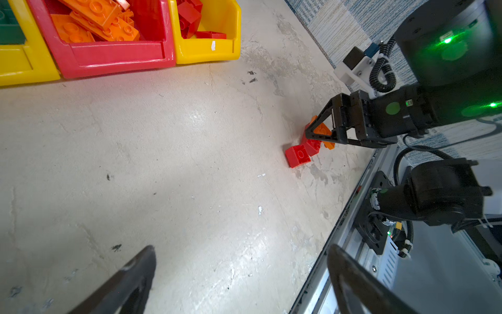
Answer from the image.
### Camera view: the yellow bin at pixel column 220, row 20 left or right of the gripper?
Left

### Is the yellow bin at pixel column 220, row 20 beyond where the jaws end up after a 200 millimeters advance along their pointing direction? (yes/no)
Yes

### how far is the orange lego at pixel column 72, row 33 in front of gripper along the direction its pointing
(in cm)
18.0 centimeters

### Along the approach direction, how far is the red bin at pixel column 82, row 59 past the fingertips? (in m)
0.138 meters

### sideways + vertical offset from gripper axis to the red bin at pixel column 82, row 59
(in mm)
158 millimeters left, 86 millimeters up

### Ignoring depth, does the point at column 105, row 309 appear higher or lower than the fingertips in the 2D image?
Lower

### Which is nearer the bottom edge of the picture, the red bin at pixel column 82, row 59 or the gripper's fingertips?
The gripper's fingertips

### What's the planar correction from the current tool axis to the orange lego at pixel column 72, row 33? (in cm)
19.3 centimeters left, 11.1 centimeters up

